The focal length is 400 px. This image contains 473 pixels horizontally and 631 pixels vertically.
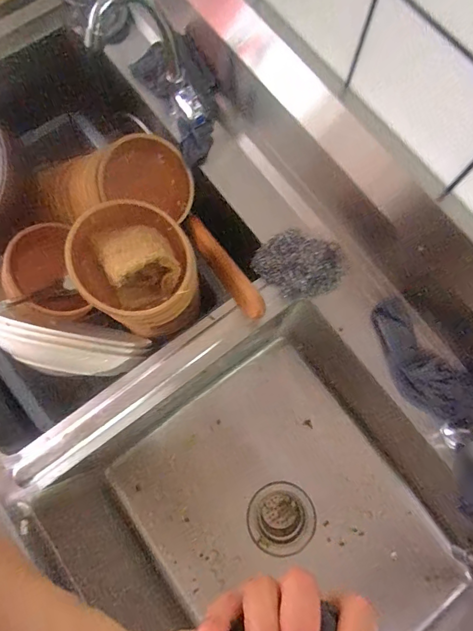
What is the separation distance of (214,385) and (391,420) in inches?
11.80

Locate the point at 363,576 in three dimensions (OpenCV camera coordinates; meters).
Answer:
(0.203, 0.418, 0.639)

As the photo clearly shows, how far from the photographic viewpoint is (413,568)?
0.629 metres

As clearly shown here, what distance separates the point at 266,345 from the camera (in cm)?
69.4

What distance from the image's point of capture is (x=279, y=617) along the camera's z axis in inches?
7.96

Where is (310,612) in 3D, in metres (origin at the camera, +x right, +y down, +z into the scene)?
(0.038, 0.152, 0.203)

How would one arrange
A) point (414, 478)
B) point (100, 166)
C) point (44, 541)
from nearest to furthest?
point (44, 541), point (100, 166), point (414, 478)

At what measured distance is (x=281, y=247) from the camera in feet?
1.620

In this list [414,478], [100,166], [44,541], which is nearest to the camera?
[44,541]

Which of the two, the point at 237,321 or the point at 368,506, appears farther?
the point at 368,506

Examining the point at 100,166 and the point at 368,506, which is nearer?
the point at 100,166

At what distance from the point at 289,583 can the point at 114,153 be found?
492mm

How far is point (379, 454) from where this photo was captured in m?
0.666

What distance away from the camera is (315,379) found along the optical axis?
699 millimetres

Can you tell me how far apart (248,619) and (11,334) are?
0.377 metres

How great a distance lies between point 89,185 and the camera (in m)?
0.524

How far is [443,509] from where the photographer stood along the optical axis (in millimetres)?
606

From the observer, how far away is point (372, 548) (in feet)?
2.114

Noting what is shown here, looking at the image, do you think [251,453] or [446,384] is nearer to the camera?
[446,384]

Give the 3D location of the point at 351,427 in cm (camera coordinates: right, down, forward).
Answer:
(19.7, 19.3, 68.3)

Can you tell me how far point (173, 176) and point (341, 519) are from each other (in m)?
0.599

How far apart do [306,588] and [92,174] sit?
1.642 ft

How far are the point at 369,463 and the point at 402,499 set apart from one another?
0.239ft
